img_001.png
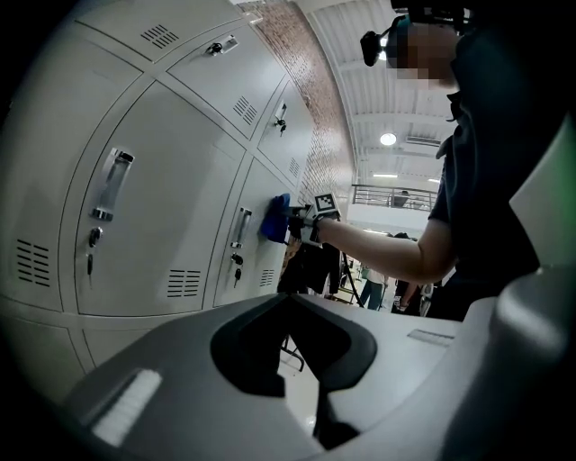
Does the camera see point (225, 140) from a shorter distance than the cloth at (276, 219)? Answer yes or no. yes
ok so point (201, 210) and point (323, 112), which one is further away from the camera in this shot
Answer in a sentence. Depth comparison of point (201, 210) and point (323, 112): the farther is point (323, 112).
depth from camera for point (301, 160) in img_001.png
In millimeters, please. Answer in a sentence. Seen from the camera, point (301, 160) in img_001.png lies at a depth of 580 millimetres.
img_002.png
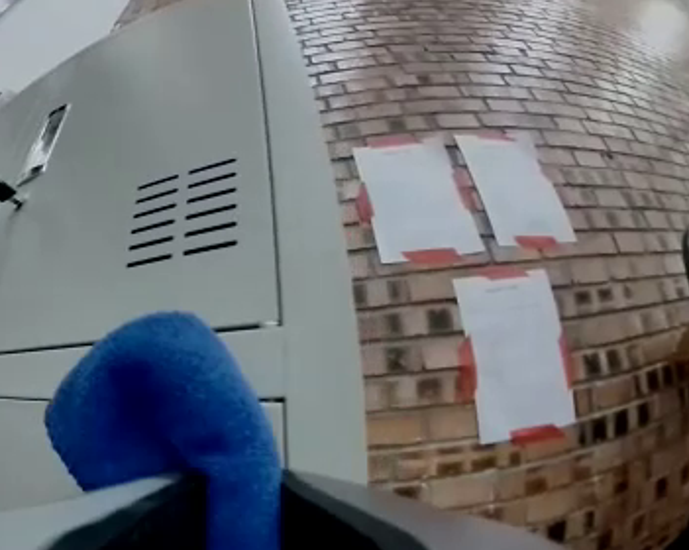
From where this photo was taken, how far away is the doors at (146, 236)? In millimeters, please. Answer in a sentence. The camera is separated from the doors at (146, 236) by 143 millimetres.
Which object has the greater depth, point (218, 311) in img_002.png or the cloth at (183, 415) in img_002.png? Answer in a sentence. Depth comparison of point (218, 311) in img_002.png and the cloth at (183, 415) in img_002.png: the farther is point (218, 311) in img_002.png.
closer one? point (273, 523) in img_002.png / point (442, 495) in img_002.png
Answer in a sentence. Comparing how far point (273, 523) in img_002.png and point (442, 495) in img_002.png are from the camera, the nearer is point (273, 523) in img_002.png.
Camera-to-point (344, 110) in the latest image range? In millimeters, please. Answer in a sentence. The photo places point (344, 110) in the latest image at a depth of 787 millimetres.
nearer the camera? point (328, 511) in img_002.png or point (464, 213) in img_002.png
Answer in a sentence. Of point (328, 511) in img_002.png and point (464, 213) in img_002.png, the one in front from the camera's view is point (328, 511) in img_002.png.
